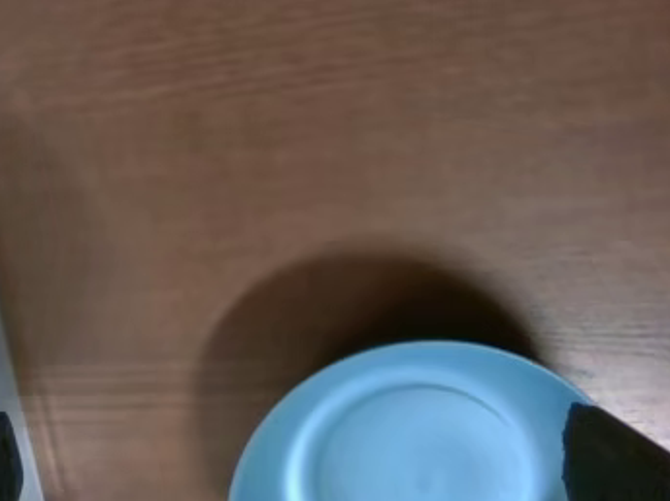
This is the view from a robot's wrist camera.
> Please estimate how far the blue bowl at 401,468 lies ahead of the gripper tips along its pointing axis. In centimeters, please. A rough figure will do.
~19 centimeters
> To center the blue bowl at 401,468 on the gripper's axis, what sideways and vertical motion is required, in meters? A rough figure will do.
0.07 meters right, 0.20 meters down
